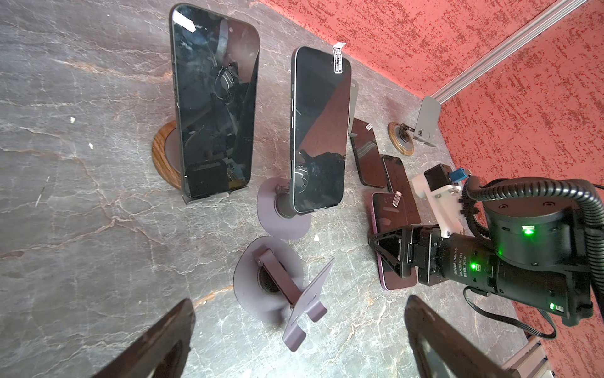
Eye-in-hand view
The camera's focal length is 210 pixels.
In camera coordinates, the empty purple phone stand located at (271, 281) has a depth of 244 millimeters.
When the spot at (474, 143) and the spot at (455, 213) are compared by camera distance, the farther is the spot at (474, 143).
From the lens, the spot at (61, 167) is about 186 millimeters away.
